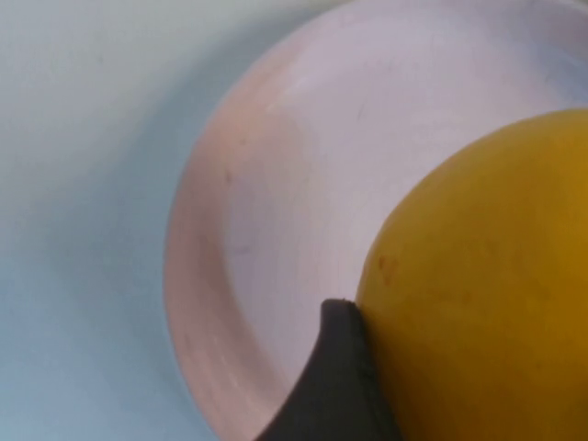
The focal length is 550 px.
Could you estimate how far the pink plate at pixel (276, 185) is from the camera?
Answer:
Approximately 0.193 m
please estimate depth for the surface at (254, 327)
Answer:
Approximately 0.198 m
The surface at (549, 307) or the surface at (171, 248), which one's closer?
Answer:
The surface at (549, 307)
